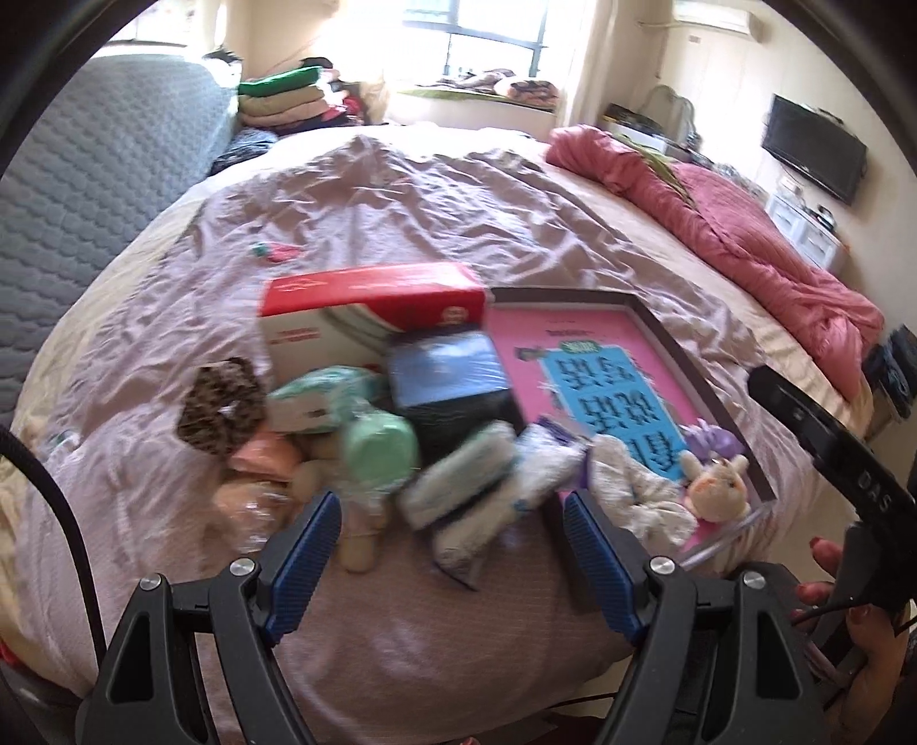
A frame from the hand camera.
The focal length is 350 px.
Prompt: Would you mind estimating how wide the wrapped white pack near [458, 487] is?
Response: approx. 1.1 in

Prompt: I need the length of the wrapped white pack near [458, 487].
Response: approx. 3.2 in

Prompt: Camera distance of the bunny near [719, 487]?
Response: approx. 8.5 in

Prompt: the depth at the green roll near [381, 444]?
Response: approx. 7.4 in

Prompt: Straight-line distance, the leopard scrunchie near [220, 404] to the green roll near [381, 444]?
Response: approx. 4.5 in

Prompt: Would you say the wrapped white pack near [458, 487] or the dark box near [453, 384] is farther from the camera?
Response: the dark box

